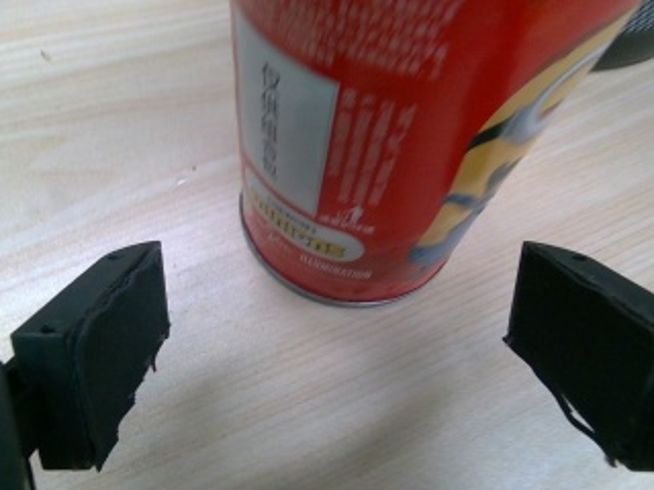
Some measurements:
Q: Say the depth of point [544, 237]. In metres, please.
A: 0.154 metres
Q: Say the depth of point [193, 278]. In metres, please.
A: 0.131 metres
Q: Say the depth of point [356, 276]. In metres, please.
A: 0.115 metres
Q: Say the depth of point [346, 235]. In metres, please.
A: 0.098 metres
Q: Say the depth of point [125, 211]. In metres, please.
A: 0.139 metres
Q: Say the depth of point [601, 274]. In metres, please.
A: 0.080 metres
